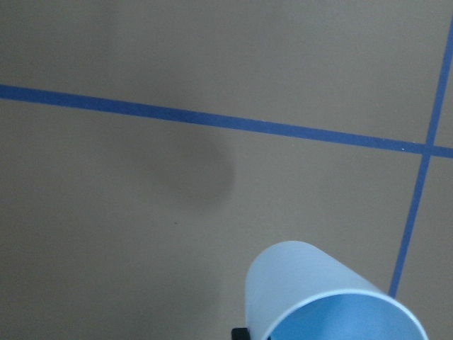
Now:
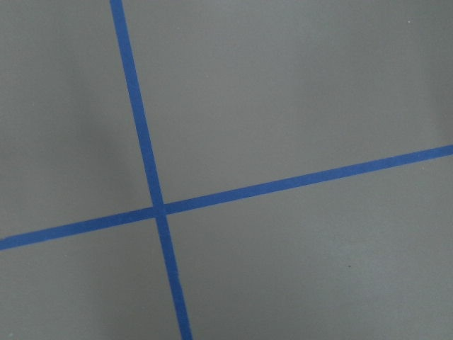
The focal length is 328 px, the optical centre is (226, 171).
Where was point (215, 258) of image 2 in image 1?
[17, 165]
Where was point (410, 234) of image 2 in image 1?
[257, 211]
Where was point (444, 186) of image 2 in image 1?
[310, 173]
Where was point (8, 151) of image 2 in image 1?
out of view
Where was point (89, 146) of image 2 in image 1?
out of view
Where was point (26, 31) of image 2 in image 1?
out of view
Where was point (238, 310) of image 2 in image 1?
[30, 234]
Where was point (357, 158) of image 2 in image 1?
[223, 108]
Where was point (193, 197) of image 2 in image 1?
[6, 84]
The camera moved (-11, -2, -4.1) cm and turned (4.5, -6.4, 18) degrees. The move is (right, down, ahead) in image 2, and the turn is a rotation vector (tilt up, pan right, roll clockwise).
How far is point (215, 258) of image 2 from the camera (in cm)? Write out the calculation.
Match in image 1: (17, 165)
Lens distortion: small
Corrected for the turn = (17, 165) rotated by (-4.5, 6.4, -18) degrees = (75, 246)
Shift in x = 75 - 215 = -140 px
Pixels from centre = 75 - 226 = -151 px
Depth = (focal length * move right - pixels from centre * move ahead) / shift = (328 * (-11) - (-151) * (-4.1)) / (-140) = (-3608 - 619.1) / (-140) = -4227.1 / (-140) = 30.2 cm
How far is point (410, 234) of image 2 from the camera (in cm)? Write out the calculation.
Match in image 1: (257, 211)
Lens distortion: small
Corrected for the turn = (257, 211) rotated by (-4.5, 6.4, -18) degrees = (310, 220)
Shift in x = 310 - 410 = -100 px
Pixels from centre = 310 - 226 = 84 px
Depth = (focal length * move right - pixels from centre * move ahead) / shift = (328 * (-11) - 84 * (-4.1)) / (-100) = (-3608 - (-344.4)) / (-100) = -3263.6 / (-100) = 32.6 cm
